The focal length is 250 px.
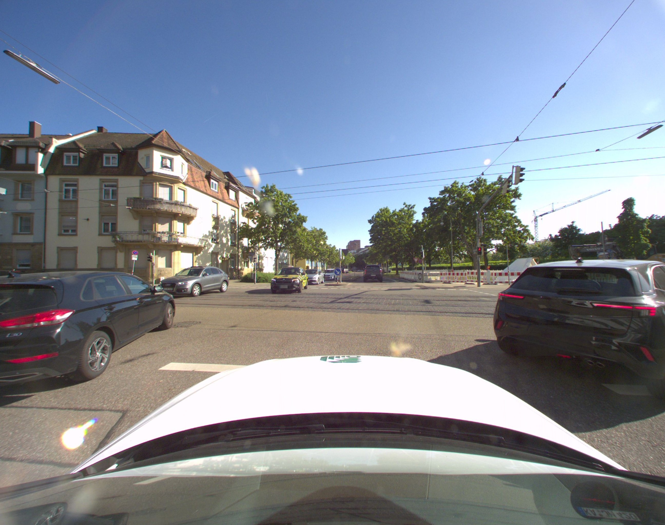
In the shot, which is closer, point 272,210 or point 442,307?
point 442,307

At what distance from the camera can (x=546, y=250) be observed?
59148 mm

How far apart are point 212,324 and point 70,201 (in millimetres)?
30787

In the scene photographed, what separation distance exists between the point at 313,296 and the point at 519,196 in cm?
3498

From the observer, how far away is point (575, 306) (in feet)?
9.64

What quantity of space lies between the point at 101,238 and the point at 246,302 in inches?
987

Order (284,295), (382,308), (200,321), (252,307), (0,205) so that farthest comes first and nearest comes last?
(0,205) > (284,295) > (252,307) > (382,308) > (200,321)

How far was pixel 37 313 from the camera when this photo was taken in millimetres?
2861

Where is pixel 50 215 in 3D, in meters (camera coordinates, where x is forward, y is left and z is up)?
(24.69, 28.43, 4.46)

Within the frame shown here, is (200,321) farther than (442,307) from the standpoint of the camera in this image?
No

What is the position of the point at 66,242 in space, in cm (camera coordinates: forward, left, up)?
(2474, 2687, 185)

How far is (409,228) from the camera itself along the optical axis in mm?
37866

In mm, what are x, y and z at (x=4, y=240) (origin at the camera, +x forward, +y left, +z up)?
(24361, 32589, 1955)

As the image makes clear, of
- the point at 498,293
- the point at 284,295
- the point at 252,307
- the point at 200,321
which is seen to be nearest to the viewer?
the point at 498,293

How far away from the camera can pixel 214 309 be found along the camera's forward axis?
28.9 feet

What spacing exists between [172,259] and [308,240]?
22637mm

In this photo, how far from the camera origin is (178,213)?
2622 cm

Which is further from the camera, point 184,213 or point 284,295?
point 184,213

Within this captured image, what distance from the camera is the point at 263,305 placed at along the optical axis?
9462mm

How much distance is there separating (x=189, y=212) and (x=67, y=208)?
433 inches

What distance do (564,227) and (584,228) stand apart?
7.02 feet

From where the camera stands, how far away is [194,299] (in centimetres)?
1180

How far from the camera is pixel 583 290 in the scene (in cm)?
294
